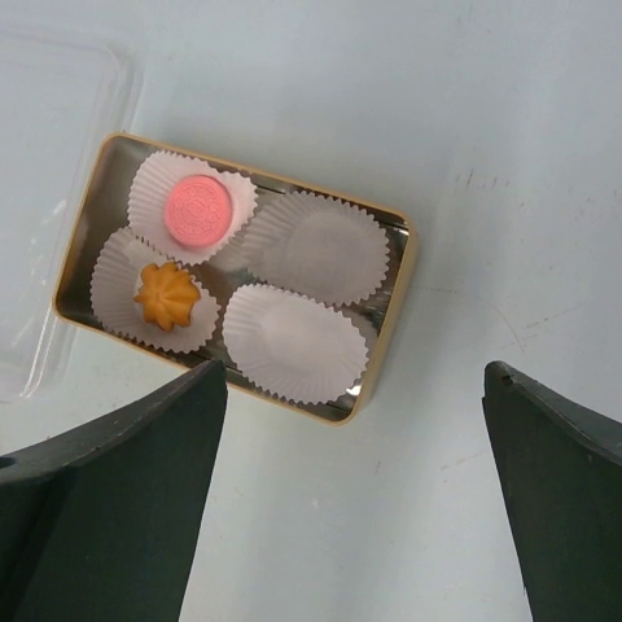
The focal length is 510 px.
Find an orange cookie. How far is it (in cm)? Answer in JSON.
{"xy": [169, 293], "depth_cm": 31.2}
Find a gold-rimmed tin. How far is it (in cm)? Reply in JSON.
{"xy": [393, 311], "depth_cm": 27.8}
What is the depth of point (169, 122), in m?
0.338
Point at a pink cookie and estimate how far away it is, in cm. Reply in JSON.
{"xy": [196, 207], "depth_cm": 30.1}
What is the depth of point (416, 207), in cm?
30.3
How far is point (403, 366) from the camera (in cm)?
30.1
